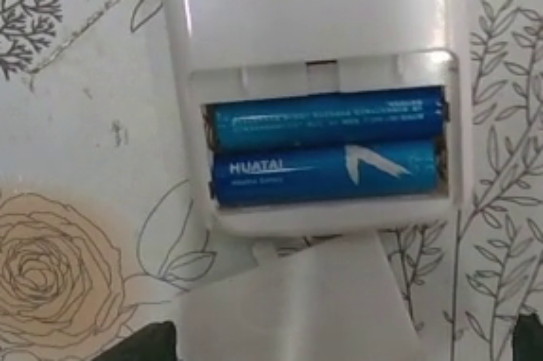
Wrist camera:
In real life, the blue battery at pixel [377, 169] is about 4.3cm long.
By my estimate, the blue battery at pixel [377, 169] is 14.1cm from the camera.
